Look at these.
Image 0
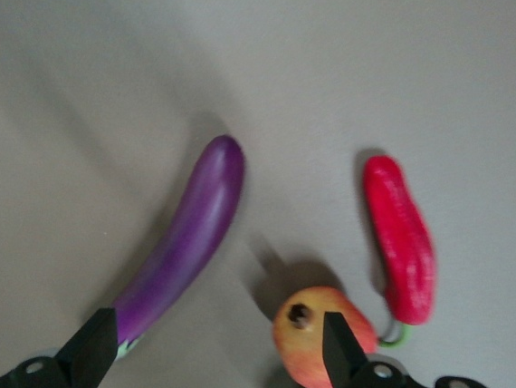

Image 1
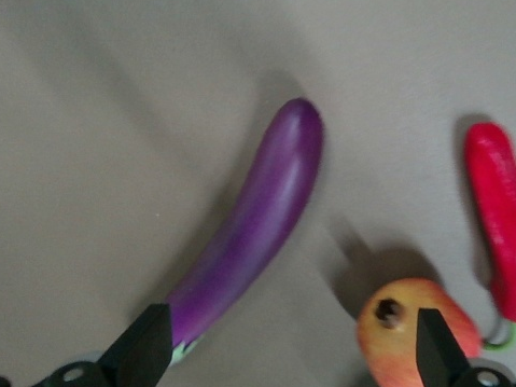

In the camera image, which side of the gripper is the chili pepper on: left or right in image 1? right
